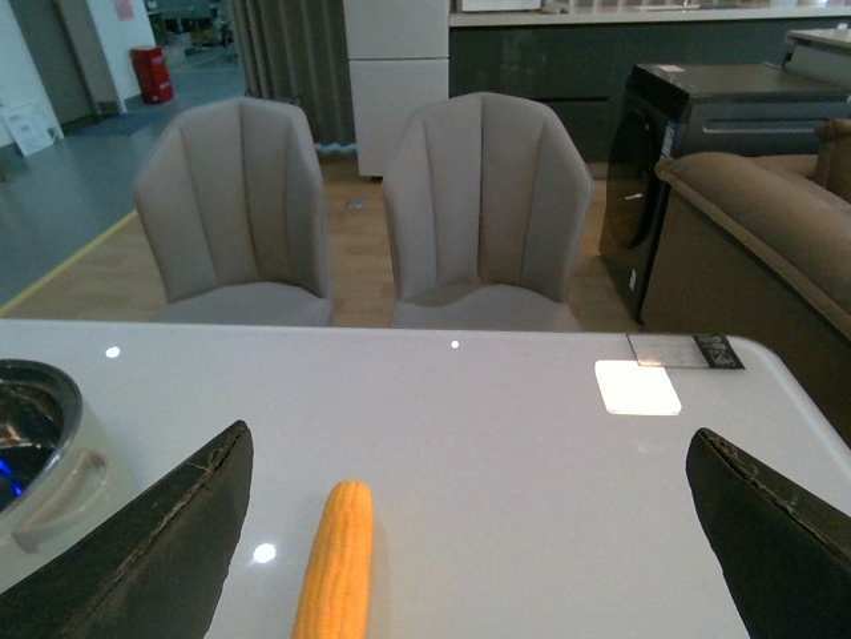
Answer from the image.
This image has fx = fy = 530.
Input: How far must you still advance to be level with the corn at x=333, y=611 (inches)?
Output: 5.3 inches
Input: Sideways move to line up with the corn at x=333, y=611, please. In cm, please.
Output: left: 7.1 centimetres
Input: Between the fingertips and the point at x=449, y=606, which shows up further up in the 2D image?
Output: the fingertips
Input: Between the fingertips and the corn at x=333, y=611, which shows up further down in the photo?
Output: the corn at x=333, y=611
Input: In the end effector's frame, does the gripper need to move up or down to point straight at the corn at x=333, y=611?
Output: down
